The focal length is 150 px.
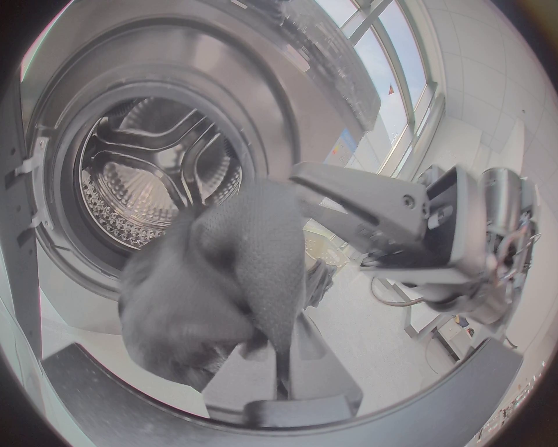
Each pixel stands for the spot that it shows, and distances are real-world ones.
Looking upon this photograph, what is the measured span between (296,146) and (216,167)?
1.144ft

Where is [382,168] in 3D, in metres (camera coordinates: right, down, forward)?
(1.303, -0.697, 1.596)

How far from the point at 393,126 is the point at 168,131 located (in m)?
2.180

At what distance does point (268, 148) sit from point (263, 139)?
0.052ft

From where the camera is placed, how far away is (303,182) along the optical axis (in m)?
0.098

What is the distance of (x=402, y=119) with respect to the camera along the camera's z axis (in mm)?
1283

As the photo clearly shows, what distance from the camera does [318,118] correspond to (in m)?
0.198

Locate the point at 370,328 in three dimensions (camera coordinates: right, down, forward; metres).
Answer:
(0.727, 0.823, 0.923)

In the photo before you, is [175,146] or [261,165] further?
[175,146]

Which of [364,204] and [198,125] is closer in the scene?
[364,204]

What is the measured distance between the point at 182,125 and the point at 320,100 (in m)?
0.362

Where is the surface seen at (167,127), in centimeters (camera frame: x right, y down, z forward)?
(-29.5, -25.5, 30.3)

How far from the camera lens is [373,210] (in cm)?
6.9

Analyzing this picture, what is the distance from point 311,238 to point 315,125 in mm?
778

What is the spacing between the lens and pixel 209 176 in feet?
1.539

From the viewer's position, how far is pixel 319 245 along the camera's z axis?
3.238ft

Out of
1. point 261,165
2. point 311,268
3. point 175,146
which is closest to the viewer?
point 261,165

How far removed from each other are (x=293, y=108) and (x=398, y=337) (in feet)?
5.893

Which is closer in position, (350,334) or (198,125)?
(198,125)

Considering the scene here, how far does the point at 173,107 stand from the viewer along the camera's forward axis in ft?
0.930

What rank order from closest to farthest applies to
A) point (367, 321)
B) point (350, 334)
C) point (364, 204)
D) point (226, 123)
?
point (364, 204) < point (226, 123) < point (350, 334) < point (367, 321)

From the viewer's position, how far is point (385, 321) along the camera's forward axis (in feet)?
3.583

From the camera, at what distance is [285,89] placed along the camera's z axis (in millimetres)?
152
